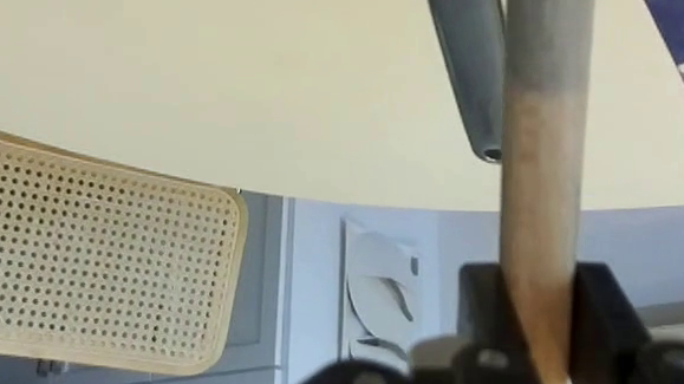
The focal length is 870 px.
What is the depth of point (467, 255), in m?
2.48
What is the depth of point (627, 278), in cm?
216.8
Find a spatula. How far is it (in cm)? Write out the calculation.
Location: (547, 167)
Opposite edges: (504, 106), (587, 108)
Span in pixels = √((587 − 504)² + (108 − 106)²) = 83 px
Actual span ≈ 1.4 cm
Distance from the camera = focal length × actual span / span in pixels = 870 × 1.4 / 83 = 14.7 cm
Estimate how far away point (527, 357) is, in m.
0.13
